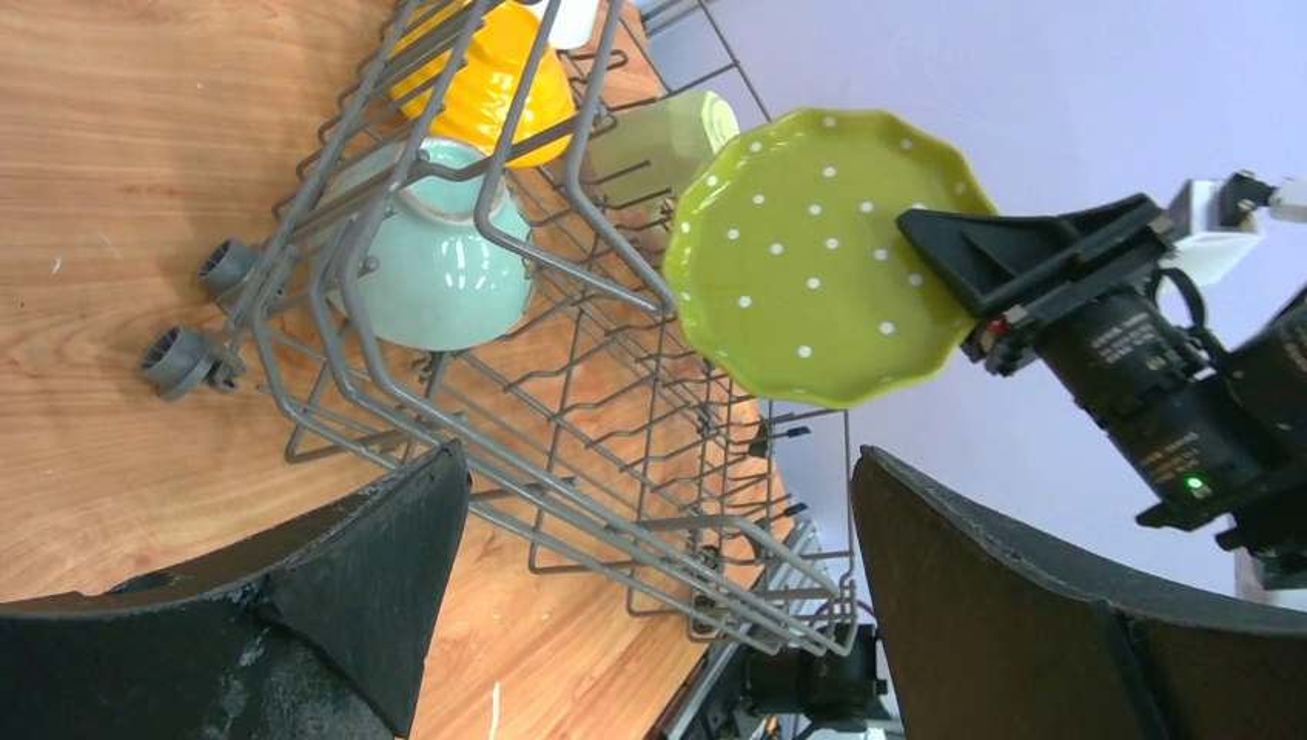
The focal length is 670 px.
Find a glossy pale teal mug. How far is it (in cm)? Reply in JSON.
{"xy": [447, 285], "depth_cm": 31.8}
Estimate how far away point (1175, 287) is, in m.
0.359
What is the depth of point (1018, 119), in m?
0.742
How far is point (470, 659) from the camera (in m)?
0.406
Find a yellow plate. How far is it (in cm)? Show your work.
Position in the image: (823, 316)
Opposite edges: (793, 400), (856, 113)
Span in pixels = √((856 - 793)² + (400 - 113)²) = 294 px
Actual span ≈ 18.1 cm
Depth = focal length × actual span / span in pixels = 670 × 18.1 / 294 = 41.2 cm
